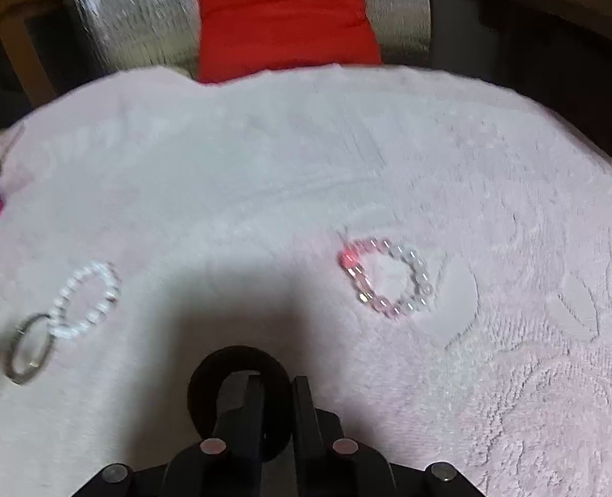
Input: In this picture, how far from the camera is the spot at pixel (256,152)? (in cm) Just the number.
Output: 27.8
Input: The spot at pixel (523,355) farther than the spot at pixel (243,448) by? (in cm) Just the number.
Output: 6.3
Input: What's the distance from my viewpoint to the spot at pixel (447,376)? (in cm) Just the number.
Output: 13.0
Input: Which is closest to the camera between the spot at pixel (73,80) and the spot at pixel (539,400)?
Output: spot at pixel (539,400)
